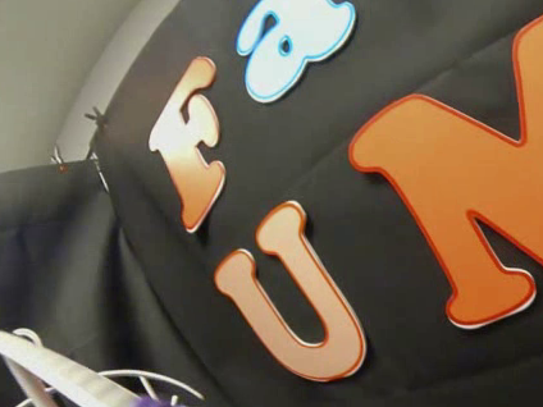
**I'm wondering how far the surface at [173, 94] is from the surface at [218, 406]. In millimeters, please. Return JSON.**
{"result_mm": 823}

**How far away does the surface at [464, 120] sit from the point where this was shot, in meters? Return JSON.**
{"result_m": 0.422}

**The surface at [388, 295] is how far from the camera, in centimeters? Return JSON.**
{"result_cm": 52.2}

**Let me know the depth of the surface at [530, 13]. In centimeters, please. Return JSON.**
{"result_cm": 36.1}

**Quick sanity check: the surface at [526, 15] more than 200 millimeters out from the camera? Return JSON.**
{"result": true}

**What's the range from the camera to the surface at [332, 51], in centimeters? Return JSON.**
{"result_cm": 57.6}

